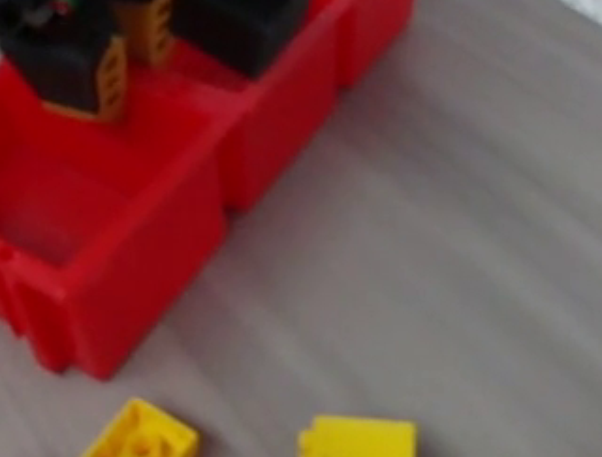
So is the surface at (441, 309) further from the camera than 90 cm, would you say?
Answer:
no
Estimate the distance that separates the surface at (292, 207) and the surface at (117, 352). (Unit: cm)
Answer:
about 12.7 cm
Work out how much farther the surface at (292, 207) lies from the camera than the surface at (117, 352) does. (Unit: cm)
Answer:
about 7.8 cm
